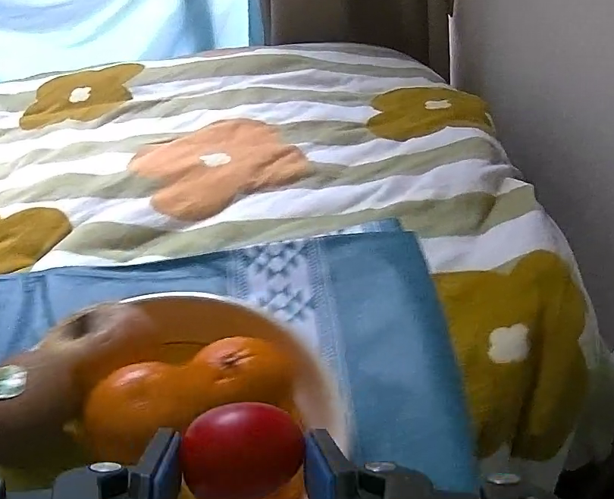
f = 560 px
[request] How far is it from the spot at pixel 64,387 over to the spot at pixel 262,274 in centimetres? A rough figure will do. Say it as you would aloud.
[reply] Twenty centimetres
[request] the camera and the spot at pixel 64,387 less than 40 centimetres apart?
[reply] Yes
[request] the depth at the spot at pixel 239,362 in centimetres? A rough figure will do. Say it as you would aloud.
[reply] Twenty-eight centimetres
[request] The spot at pixel 245,236 is how far from the spot at pixel 267,7 in centimetres? A rough figure will do. Say it as you would aloud.
[reply] Ninety centimetres
[request] Assess if the spot at pixel 267,7 is at a larger distance from the camera than the spot at pixel 245,236.
[reply] Yes
